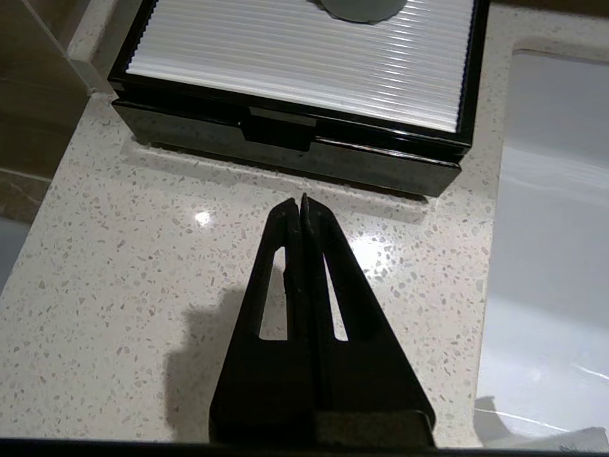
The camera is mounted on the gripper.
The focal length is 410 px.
* **direct distance the point at column 457, row 180–the white top panel @ column 303, row 56 (cm):** 13.7
* **spatial distance the point at column 240, row 125 to the point at column 508, row 21 (cm):** 24.4
* **farther item, the white top panel @ column 303, row 56 vs the point at column 508, row 21:** point at column 508, row 21
* **the point at column 579, row 200 z distance from camera (cm):** 43.6
* **the point at column 546, row 186 / the point at column 608, row 425 distance (cm):** 22.1
* **the point at column 546, row 186 z-depth (cm):** 43.6
